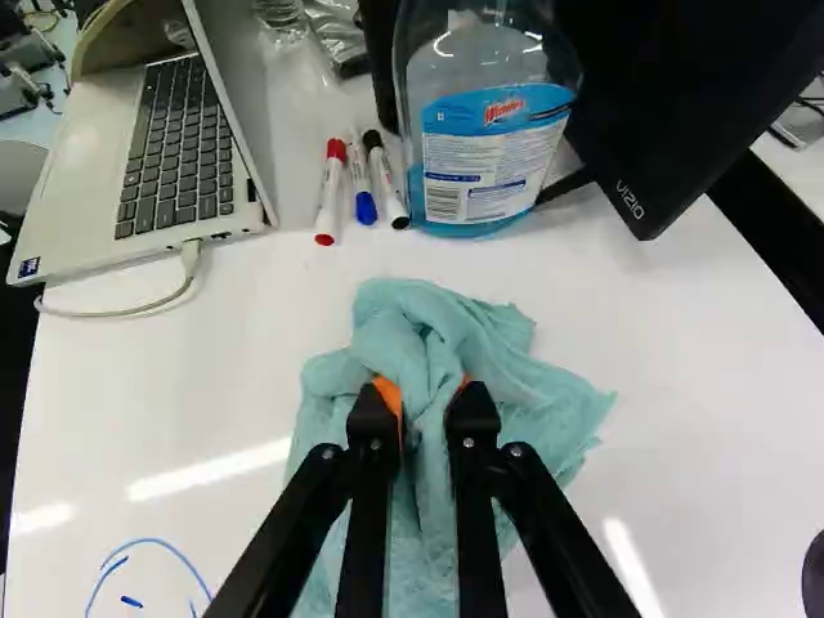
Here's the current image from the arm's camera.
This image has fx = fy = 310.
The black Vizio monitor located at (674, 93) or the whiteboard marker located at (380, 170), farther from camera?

whiteboard marker

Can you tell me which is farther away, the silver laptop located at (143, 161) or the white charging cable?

silver laptop

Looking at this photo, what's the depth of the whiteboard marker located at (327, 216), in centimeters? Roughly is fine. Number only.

26

